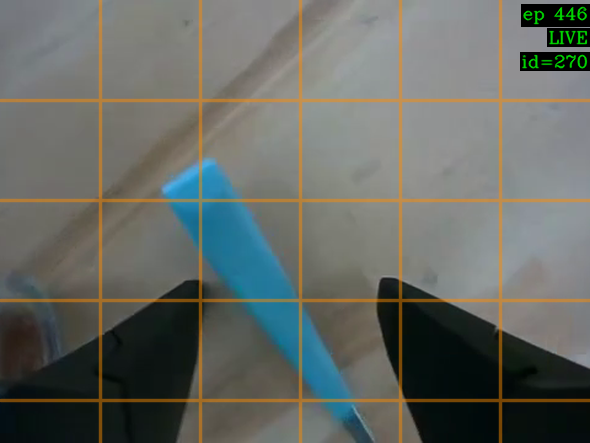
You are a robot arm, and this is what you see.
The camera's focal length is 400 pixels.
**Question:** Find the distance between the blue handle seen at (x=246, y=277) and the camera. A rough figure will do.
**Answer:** 4 in

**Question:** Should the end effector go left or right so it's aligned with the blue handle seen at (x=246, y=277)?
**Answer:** left

